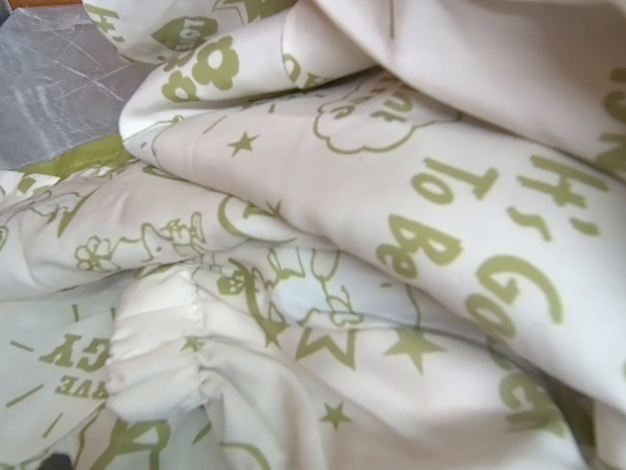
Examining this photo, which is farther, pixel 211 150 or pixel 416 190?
pixel 211 150

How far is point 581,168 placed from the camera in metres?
0.082

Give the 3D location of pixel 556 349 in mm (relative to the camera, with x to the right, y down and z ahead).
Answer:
(38, 17, 73)

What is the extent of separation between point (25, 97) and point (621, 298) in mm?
334

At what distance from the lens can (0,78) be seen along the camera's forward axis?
30.6 cm

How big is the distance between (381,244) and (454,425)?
0.128ft

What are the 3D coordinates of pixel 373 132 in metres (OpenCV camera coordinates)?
(0.013, -0.021, 0.098)

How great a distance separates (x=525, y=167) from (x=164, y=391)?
0.093 m

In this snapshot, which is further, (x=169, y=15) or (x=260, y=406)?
(x=169, y=15)

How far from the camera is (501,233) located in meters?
0.079

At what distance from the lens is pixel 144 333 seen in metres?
0.116

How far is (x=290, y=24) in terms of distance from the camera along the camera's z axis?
0.120 m

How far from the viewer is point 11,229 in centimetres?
14.3

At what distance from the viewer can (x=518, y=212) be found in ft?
0.263

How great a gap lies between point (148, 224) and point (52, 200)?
0.186ft

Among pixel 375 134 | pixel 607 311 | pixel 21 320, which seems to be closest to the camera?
pixel 607 311

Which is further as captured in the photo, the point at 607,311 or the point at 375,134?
the point at 375,134

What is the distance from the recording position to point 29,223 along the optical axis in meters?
0.140

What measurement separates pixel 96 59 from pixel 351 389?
30.6 cm

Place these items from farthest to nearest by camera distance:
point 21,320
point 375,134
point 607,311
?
point 21,320 > point 375,134 > point 607,311

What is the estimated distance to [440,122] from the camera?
0.096 meters

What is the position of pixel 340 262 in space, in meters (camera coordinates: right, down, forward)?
(0.006, 0.006, 0.111)

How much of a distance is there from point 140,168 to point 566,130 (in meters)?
0.126
